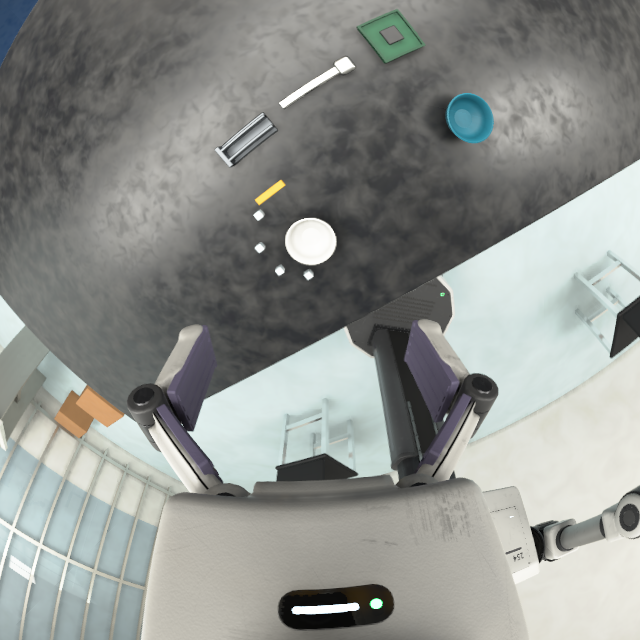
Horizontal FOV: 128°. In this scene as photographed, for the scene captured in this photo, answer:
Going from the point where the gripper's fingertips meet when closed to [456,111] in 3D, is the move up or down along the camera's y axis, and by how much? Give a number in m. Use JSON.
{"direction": "up", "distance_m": 0.361}

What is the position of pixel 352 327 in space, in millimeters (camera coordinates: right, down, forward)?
(155, 36, 1354)

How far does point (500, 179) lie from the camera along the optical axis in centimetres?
42.0

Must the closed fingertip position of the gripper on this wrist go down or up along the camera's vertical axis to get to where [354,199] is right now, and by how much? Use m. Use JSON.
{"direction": "up", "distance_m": 0.222}

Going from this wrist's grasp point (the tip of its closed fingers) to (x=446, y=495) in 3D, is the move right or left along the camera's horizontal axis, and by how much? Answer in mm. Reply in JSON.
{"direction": "right", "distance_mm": 30}

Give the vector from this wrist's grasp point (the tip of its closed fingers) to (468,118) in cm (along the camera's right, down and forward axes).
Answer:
(25.8, -35.5, 22.0)

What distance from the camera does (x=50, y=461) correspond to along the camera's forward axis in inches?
79.49

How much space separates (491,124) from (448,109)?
0.08m

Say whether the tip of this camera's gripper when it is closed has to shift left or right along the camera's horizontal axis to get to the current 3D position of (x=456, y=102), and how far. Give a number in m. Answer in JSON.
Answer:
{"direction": "right", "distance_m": 0.229}

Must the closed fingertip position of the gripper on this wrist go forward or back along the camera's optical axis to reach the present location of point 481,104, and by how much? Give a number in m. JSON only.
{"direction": "forward", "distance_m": 0.185}

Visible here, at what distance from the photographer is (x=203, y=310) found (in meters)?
0.61

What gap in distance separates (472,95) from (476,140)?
0.259 ft

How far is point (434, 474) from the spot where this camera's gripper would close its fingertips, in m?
0.08

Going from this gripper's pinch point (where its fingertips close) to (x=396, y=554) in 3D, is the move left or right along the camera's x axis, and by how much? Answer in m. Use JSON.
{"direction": "right", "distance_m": 0.018}

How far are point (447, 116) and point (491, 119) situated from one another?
0.08m

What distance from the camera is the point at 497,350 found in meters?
1.79

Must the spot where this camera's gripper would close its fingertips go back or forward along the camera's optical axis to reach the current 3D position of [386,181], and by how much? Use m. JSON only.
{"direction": "forward", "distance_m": 0.309}

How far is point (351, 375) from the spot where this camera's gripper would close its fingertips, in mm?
1842

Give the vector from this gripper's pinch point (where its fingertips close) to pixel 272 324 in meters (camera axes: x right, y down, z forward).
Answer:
(-0.102, -0.001, 0.499)

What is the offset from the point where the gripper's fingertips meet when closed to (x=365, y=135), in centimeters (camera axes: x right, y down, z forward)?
(7.9, -31.4, 26.2)
